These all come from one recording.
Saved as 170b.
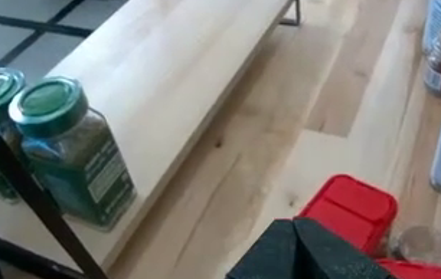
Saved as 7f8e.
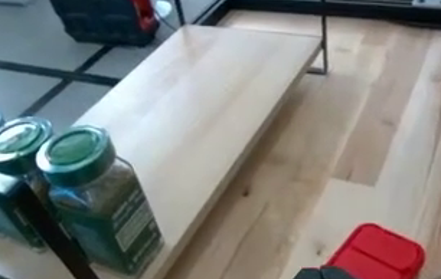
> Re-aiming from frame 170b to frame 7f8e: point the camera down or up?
Up.
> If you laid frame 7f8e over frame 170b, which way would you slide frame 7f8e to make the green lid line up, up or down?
Up.
